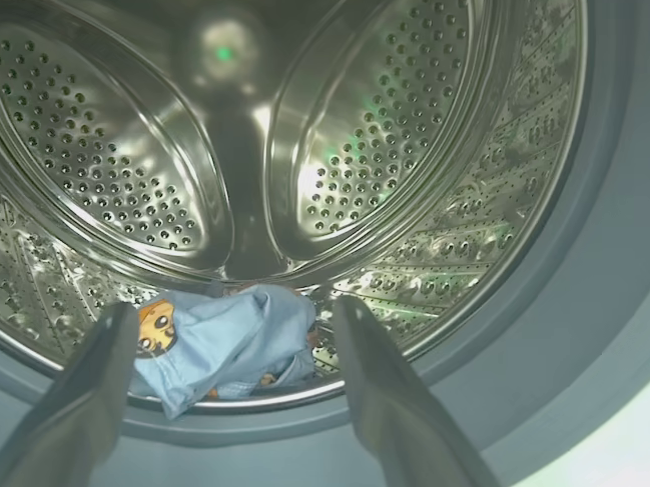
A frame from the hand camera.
(1) Estimate the distance from the camera to the clothes at x=234, y=346. Give it in centimetres. Number only.
Solution: 24.3
(2) What's the distance to the steel drum at x=89, y=145 from the camera position, in centimetres? Number only.
Solution: 46.9
(3) From where this photo was taken, how far away is the spot at x=37, y=240, in centimetres? Number only.
Solution: 43.9
(4) Which of the spot at x=194, y=270 and the spot at x=17, y=247 is at the front, depth-wise?
Solution: spot at x=17, y=247
(5) Guess how far the spot at x=105, y=129 is from the lens. Give it in centimetres. Number only.
Solution: 46.7
(6) Depth-wise, the spot at x=298, y=476 or the spot at x=97, y=9: which comes first?
Solution: spot at x=298, y=476
